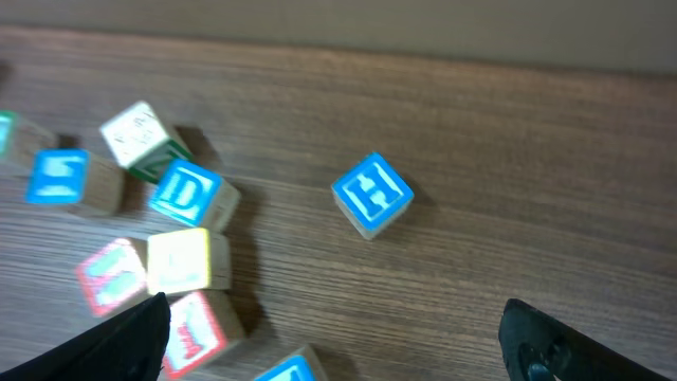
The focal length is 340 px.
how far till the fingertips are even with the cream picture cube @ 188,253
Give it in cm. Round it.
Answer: Approximately 7cm.
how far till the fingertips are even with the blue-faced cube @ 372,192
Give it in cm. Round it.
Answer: Approximately 8cm.
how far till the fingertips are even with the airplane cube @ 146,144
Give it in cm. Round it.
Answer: Approximately 11cm.
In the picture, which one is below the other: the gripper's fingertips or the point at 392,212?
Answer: The gripper's fingertips.
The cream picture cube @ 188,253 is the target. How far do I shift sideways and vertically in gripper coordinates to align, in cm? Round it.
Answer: 7cm to the left, 3cm down.
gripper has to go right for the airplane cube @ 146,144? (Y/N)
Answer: N.
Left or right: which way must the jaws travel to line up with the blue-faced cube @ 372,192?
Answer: Right.
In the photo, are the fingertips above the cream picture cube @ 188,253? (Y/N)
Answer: N.
